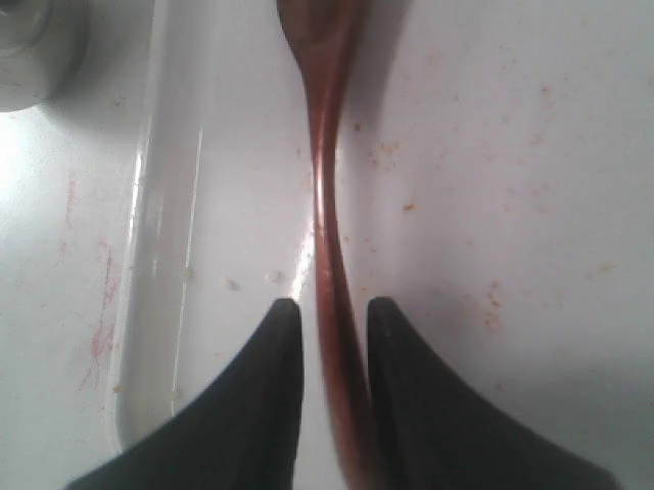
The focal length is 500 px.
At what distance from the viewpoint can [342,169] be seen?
16.7 centimetres

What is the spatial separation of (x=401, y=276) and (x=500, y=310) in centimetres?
3.0

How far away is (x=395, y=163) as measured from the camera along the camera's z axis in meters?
0.161

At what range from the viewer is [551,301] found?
5.44 inches

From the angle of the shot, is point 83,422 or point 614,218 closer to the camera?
point 614,218

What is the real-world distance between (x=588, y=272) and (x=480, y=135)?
0.160 feet

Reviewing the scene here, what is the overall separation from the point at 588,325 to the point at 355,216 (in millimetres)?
72

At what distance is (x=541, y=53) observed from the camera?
0.489 ft

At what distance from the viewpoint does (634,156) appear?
5.36 inches

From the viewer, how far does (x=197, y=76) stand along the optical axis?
195 millimetres

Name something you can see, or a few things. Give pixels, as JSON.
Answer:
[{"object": "spoon", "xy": [325, 204]}]

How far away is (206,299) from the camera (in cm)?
18.0

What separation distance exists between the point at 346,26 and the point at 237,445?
0.354 ft

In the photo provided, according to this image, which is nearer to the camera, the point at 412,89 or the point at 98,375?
the point at 412,89

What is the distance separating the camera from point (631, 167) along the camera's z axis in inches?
5.35

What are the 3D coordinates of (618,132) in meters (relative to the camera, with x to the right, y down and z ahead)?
(0.080, -0.025, 0.138)

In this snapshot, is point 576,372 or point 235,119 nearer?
point 576,372

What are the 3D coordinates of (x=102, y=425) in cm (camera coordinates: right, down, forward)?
(-8.4, 7.6, 19.1)
